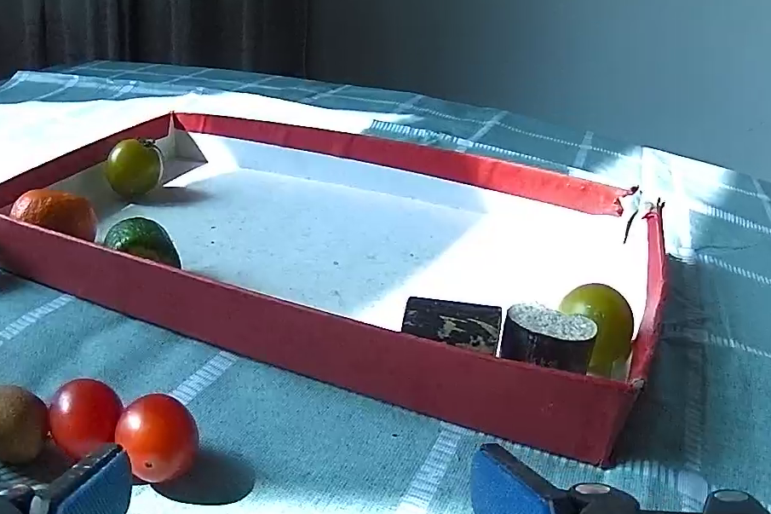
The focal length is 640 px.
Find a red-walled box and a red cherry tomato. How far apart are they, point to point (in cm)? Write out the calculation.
Red-walled box: at (305, 235), depth ≈ 33.6 cm
Red cherry tomato: at (158, 435), depth ≈ 18.0 cm
Gap in the image plane ≈ 8.5 cm
Depth gap = 33.6 − 18.0 = 15.6 cm
Total distance = √(gap in the image plane² + depth gap²) = √(8.5² + 15.6²) = 17.8 cm
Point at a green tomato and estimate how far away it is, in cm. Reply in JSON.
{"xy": [603, 304], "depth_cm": 22.5}
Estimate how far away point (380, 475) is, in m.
0.195
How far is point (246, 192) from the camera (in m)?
0.386
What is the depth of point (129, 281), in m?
0.255
